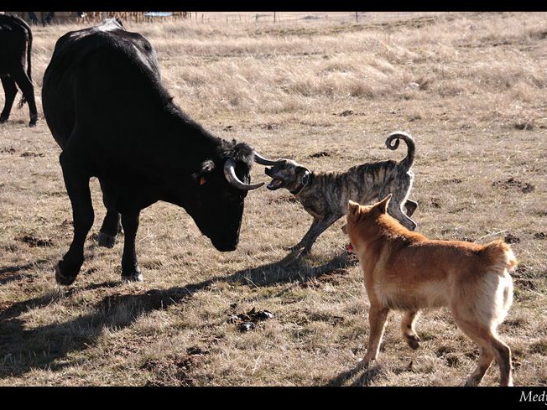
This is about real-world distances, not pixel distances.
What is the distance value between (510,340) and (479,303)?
120cm

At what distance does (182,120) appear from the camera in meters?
6.39

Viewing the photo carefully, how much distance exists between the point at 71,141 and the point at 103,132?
14.4 inches

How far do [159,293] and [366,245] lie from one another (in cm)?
236

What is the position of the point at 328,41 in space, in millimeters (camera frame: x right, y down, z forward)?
(2100, -6251, 24835)

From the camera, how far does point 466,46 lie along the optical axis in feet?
80.7

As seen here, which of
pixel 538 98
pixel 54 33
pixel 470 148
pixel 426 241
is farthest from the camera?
pixel 54 33

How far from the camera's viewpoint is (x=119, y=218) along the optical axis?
7704 mm

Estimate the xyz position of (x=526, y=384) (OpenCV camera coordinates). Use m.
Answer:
(1.71, 1.21, 4.38)

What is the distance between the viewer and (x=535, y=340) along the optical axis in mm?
5034

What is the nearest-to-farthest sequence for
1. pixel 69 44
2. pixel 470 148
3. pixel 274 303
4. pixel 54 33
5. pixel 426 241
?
pixel 426 241
pixel 274 303
pixel 69 44
pixel 470 148
pixel 54 33

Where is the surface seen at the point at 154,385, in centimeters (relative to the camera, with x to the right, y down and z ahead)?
(-85, 130, 468)

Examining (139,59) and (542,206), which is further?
(542,206)

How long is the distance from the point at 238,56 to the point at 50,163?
12209 millimetres

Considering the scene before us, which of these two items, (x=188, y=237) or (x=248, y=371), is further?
(x=188, y=237)

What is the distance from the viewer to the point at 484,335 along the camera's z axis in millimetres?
4076

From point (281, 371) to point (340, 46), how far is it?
20359mm

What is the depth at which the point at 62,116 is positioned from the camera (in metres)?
7.21

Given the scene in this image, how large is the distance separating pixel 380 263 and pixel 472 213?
4.26 m

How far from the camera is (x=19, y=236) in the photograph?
8.23 metres

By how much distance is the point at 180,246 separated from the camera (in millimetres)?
7782

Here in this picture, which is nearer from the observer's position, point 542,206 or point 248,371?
point 248,371

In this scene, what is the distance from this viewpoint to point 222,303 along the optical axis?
6.13 meters
